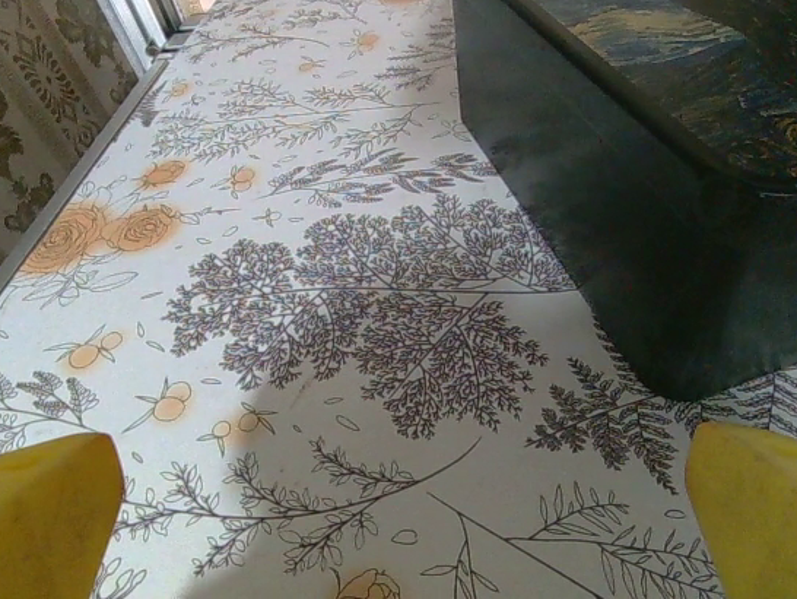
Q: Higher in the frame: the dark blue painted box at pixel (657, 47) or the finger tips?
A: In the frame, the dark blue painted box at pixel (657, 47) appears higher than the finger tips.
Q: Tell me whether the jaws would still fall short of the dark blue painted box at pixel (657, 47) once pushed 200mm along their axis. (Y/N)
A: N
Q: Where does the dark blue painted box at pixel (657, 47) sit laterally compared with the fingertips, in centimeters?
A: My estimate is 6.6cm right.
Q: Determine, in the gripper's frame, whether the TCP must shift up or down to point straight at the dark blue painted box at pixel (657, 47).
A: Shift up.
